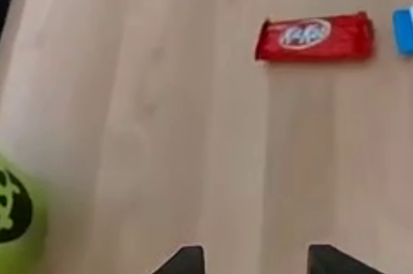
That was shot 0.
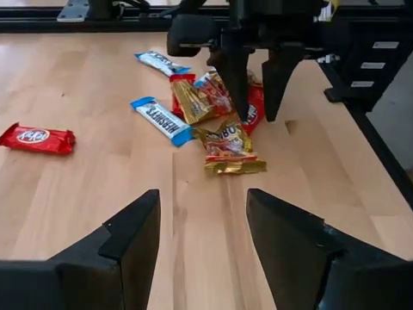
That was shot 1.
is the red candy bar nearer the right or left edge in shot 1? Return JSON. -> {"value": "left"}
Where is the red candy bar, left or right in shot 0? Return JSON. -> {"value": "right"}
